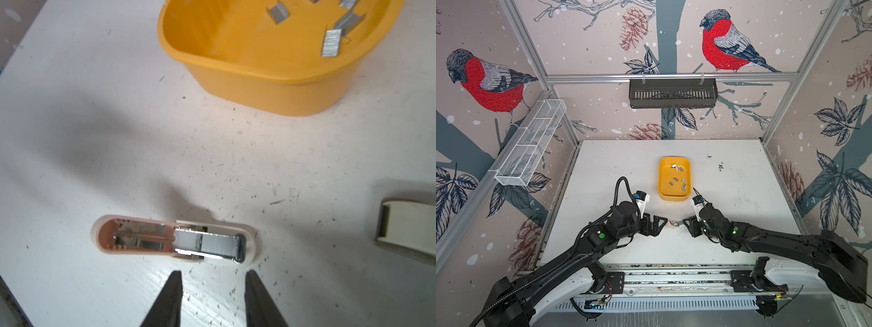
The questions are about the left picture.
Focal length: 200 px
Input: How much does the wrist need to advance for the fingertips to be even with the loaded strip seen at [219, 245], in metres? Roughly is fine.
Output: 0.05 m
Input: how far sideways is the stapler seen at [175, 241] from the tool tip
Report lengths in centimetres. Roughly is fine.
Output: left by 3 cm
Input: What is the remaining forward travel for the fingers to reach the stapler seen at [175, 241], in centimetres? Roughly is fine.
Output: 5 cm
